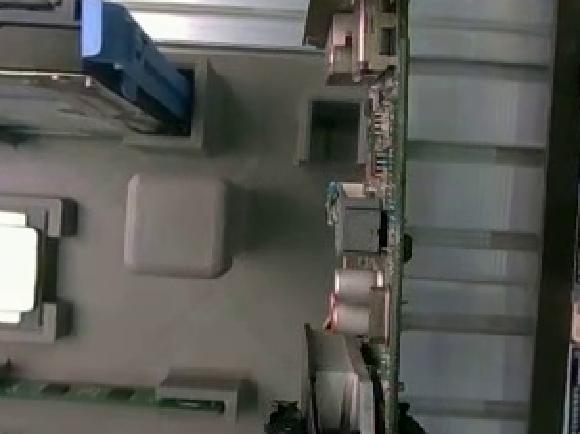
> How far would I have to move to get from the spot at pixel x=272, y=115 to the spot at pixel x=481, y=373 in a straight line? (Unit: inches) Use a full sentence.
The vector from the spot at pixel x=272, y=115 to the spot at pixel x=481, y=373 has a length of 6.1 inches.
> Any idea how far the spot at pixel x=125, y=48 is from the spot at pixel x=404, y=383? (Unit: inches) Use a full sentence.
As the crow flies, the spot at pixel x=125, y=48 to the spot at pixel x=404, y=383 is 8.5 inches.
> Depth of the spot at pixel x=364, y=60 from the viewer? (Unit: inches) Use a full sentence.
From where the picture was taken, the spot at pixel x=364, y=60 is about 5.4 inches away.
> What's the distance to the spot at pixel x=203, y=318 from the camera position? (Unit: inches) Tell me briefly.
The spot at pixel x=203, y=318 sits 13.8 inches from the camera.
